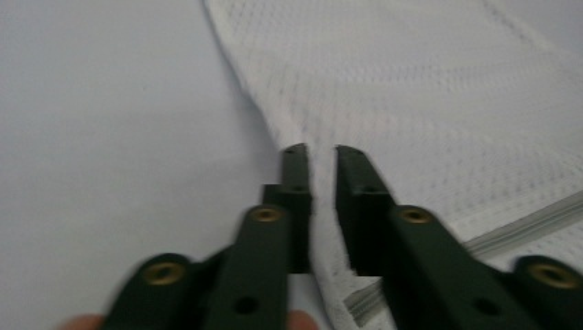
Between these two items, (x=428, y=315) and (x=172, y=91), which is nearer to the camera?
(x=428, y=315)

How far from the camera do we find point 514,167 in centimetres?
17.4

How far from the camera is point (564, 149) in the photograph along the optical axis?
19.4 cm

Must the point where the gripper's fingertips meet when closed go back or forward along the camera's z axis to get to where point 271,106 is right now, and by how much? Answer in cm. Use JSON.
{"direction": "forward", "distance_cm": 4.1}

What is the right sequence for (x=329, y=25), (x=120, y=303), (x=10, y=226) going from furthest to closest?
(x=329, y=25), (x=10, y=226), (x=120, y=303)

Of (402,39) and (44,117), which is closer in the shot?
(44,117)

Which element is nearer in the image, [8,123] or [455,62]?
[8,123]

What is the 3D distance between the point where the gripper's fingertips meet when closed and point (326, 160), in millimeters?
31

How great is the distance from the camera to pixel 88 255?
0.357ft

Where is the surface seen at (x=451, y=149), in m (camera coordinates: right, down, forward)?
(0.091, -0.009, 0.170)

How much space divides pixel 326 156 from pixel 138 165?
0.09m

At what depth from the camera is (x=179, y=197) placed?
0.13m

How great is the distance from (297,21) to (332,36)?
0.03 m

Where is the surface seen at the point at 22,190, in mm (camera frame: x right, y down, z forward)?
(-105, 10, 115)

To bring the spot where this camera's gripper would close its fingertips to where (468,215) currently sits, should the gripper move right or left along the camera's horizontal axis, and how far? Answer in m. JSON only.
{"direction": "right", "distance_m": 0.076}

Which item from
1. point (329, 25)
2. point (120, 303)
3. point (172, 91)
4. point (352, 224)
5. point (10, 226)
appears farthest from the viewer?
point (329, 25)

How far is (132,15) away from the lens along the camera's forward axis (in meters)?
0.18

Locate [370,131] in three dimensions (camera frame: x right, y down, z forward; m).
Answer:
(0.043, -0.019, 0.164)

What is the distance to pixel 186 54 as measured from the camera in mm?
169

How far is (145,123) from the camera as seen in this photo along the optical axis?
0.14 meters

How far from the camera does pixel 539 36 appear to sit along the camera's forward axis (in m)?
0.28

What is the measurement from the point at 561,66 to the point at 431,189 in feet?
0.70

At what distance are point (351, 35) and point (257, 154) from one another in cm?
12.5

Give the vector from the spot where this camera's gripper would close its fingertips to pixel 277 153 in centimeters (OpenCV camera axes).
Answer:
(-1.6, -1.3, 2.8)

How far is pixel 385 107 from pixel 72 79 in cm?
16.6

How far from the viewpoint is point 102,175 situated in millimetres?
124

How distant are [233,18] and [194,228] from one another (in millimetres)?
139
